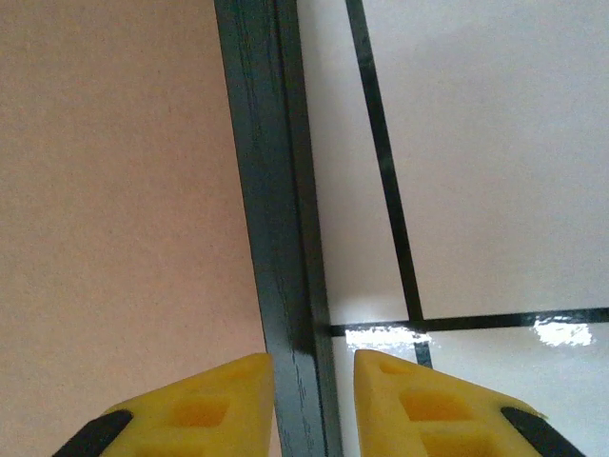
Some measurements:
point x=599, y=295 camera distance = 0.088m
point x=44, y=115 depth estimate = 0.129m
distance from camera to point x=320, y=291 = 0.105m
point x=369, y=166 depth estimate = 0.098m
